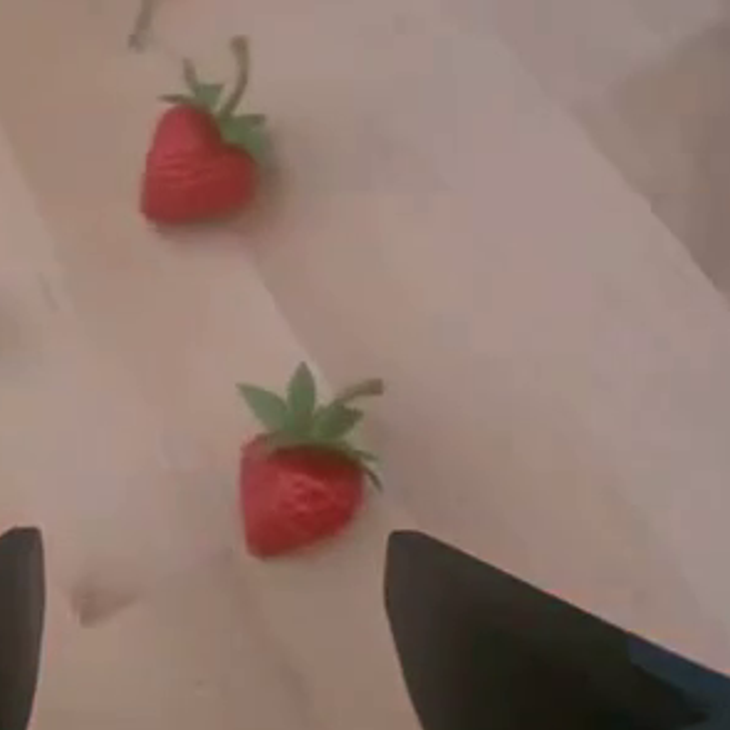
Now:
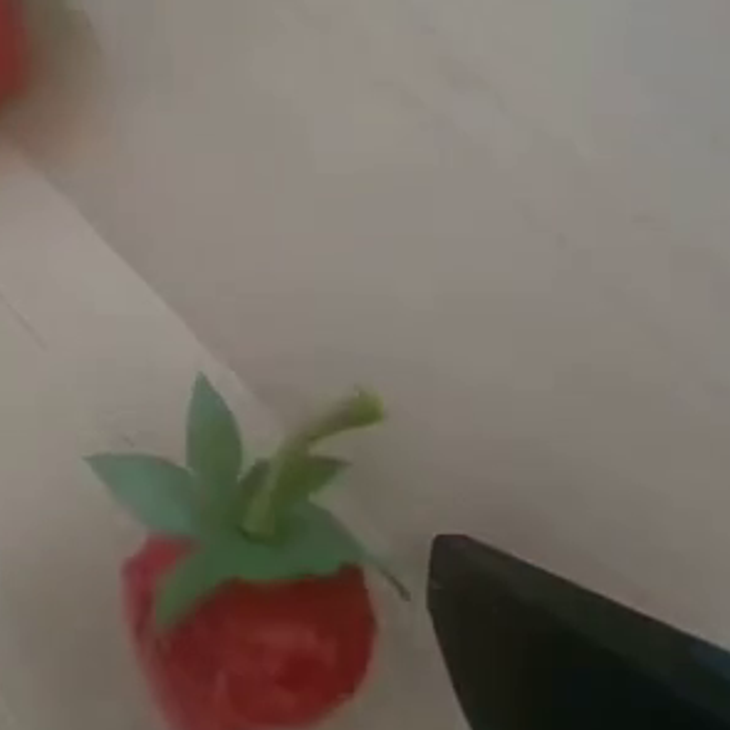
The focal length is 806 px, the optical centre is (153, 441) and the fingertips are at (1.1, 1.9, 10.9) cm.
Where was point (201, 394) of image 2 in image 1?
[300, 371]
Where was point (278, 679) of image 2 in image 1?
[302, 497]
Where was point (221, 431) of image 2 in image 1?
[306, 389]
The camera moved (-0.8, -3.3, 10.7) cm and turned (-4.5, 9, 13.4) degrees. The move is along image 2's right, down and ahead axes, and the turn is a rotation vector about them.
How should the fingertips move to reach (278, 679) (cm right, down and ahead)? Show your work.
Same point in image 1: (302, 497)
Lens distortion: small
With the camera's turn undone = (302, 497) rotated by (4.5, -9, -13.4) degrees = (176, 413)
Disparity in y = 413 − 679 = -266 px
Pixels from centre = 413 − 441 = -28 px
Depth = (focal length × move down − pixels from centre × move ahead) ÷ disparity = (806 × (-3.3) − (-28) × 10.7) ÷ (-266) = (-2659.8 − (-299.6)) ÷ (-266) = -2360.2 ÷ (-266) = 8.9 cm
Right of the camera = (x − centre x) × depth ÷ focal length = (278 − 153) × 8.9 ÷ 806 = 1.4 cm
Down from the camera = (y − centre y) × depth ÷ focal length = (679 − 441) × 8.9 ÷ 806 = 2.6 cm
From the fingertips = (right, down, depth) − fingertips = (1.4, 2.6, 8.9) − (1.1, 1.9, 10.9) = (0.3, 0.7, -2.0) cm
If I closed now, would that point be between the fingertips? yes
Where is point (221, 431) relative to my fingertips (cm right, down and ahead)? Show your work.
Same point in image 1: (306, 389)
Lens distortion: small
With the camera's turn undone = (306, 389) rotated by (4.5, -9, -13.4) degrees = (156, 307)
Disparity in y = 307 − 431 = -124 px
Pixels from centre = 307 − 441 = -134 px
Depth = (focal length × move down − pixels from centre × move ahead) ÷ disparity = (806 × (-3.3) − (-134) × 10.7) ÷ (-124) = (-2659.8 − (-1433.8)) ÷ (-124) = -1226 ÷ (-124) = 9.9 cm
Right of the camera = (x − centre x) × depth ÷ focal length = (221 − 153) × 9.9 ÷ 806 = 0.8 cm
Down from the camera = (y − centre y) × depth ÷ focal length = (431 − 441) × 9.9 ÷ 806 = -0.1 cm
From the fingertips = (right, down, depth) − fingertips = (0.8, -0.1, 9.9) − (1.1, 1.9, 10.9) = (-0.3, -2.0, -1.0) cm
If I closed now, would that point be between the fingertips? no
